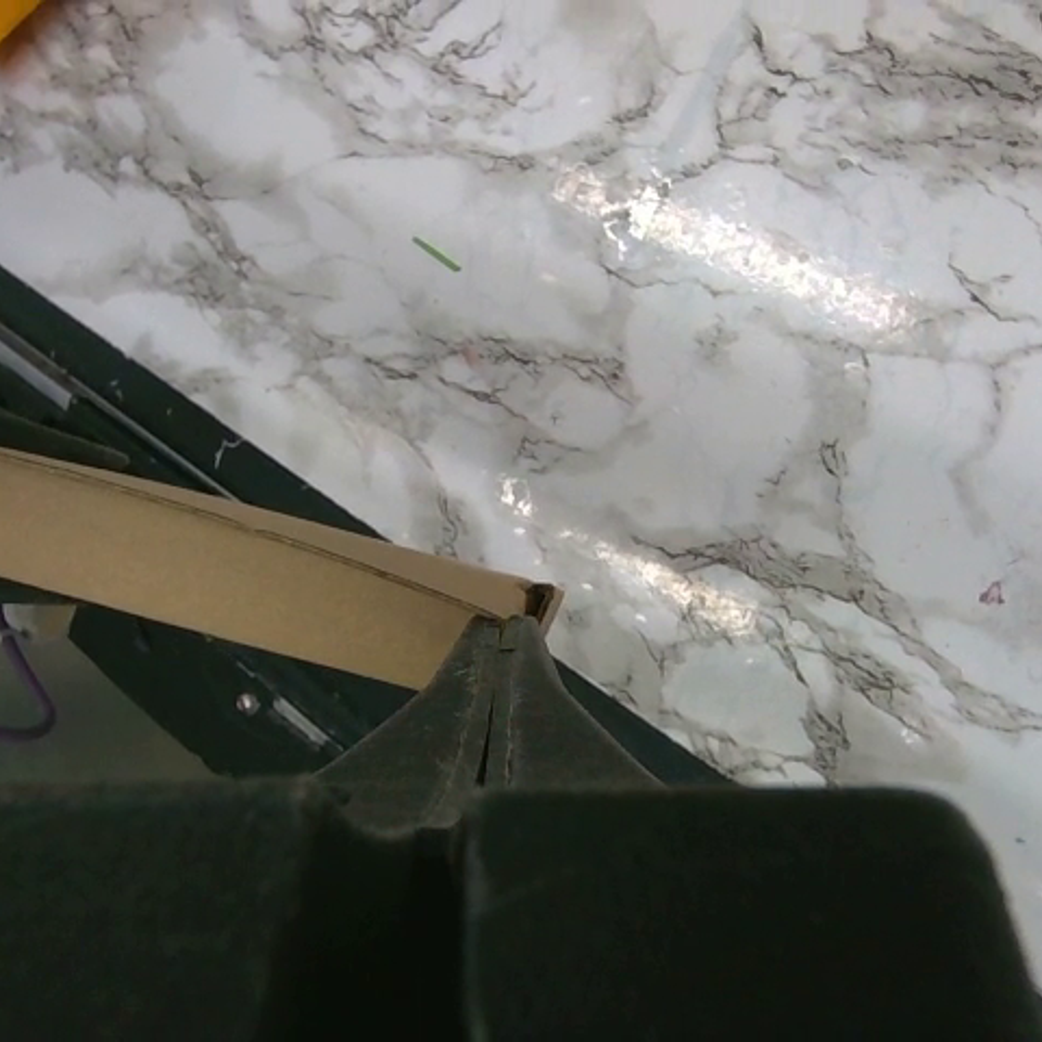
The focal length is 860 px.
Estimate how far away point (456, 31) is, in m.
0.36
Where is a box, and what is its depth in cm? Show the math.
Pixel: (166, 569)
Endpoints: (198, 633), (233, 503)
Span in pixels = √((233 − 198)² + (633 − 503)²) = 135 px
Physical span ≈ 2.7 cm
Depth = focal length × physical span ÷ span in pixels = 860 × 2.7 ÷ 135 = 17.2 cm
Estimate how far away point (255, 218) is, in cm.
41.4
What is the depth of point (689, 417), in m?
0.32
